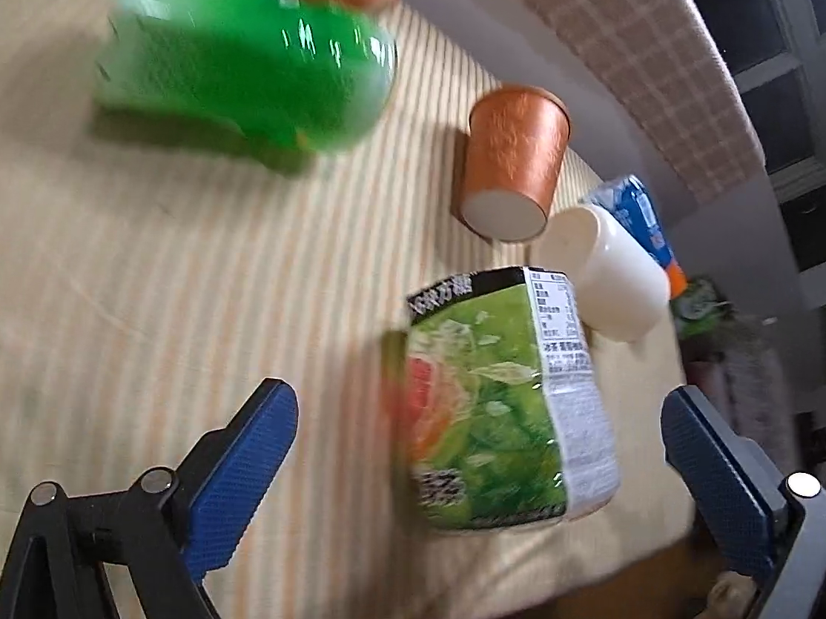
| direct distance the orange cup located at (520,130)–the white cup located at (623,290) (centimetres) | 13 |
| the orange cup located at (520,130) estimated length (centimetres) | 10 |
| the orange cup located at (520,130) est. width (centimetres) | 6 |
